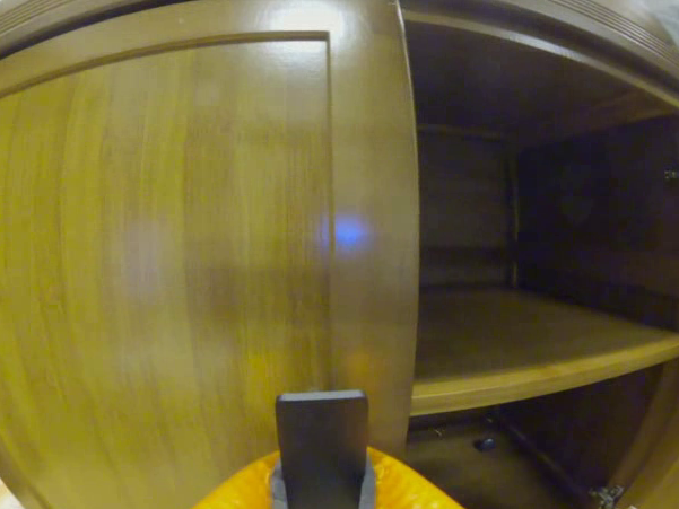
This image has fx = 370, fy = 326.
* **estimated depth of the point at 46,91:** 12.4 cm
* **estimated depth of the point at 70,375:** 13.7 cm
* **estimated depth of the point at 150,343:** 14.2 cm
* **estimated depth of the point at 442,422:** 52.6 cm
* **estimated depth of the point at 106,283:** 13.7 cm
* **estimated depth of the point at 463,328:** 31.0 cm
